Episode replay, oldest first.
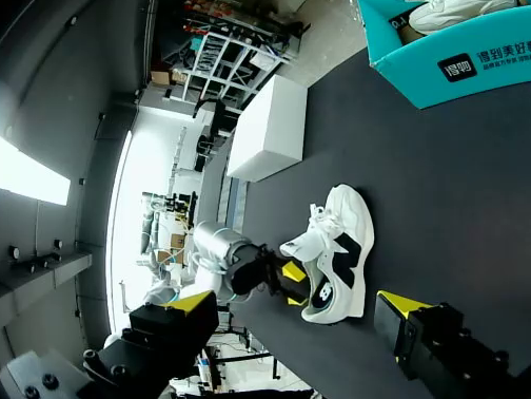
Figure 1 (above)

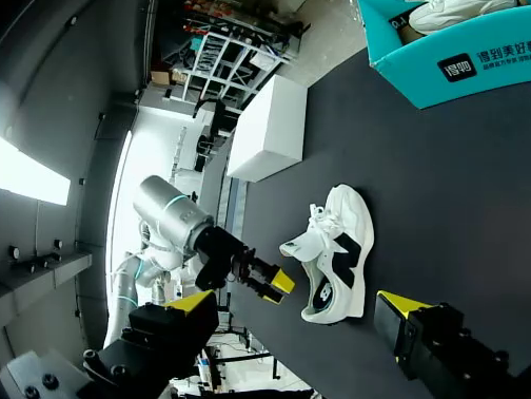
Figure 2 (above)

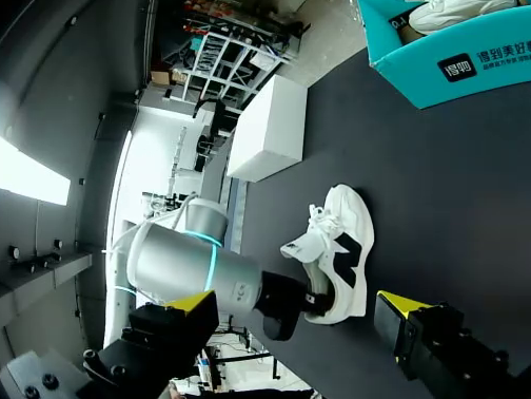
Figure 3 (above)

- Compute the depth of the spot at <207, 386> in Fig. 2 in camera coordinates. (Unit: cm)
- The camera is 154.4 cm from the spot at <207, 386> in Fig. 2.
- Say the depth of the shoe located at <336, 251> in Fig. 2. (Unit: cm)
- Somewhere near 38.1 cm.
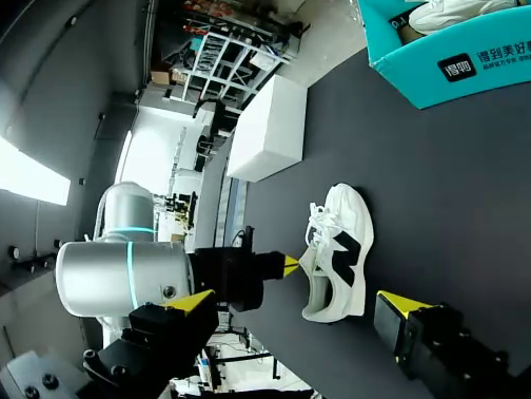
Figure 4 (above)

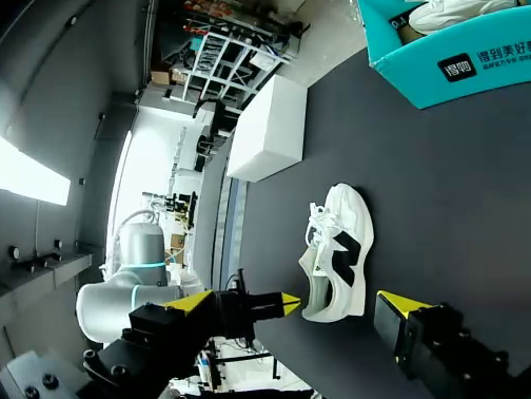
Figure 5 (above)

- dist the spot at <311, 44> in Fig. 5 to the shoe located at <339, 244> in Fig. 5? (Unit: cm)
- Close to 314.4 cm.
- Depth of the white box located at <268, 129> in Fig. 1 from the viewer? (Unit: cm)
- Maybe 64.9 cm.
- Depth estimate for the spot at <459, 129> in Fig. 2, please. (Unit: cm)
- Close to 25.3 cm.
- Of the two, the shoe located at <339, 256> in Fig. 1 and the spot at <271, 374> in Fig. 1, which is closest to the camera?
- That's the shoe located at <339, 256> in Fig. 1.
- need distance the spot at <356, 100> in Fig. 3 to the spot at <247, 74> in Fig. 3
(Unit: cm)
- That's roughly 404.7 cm.
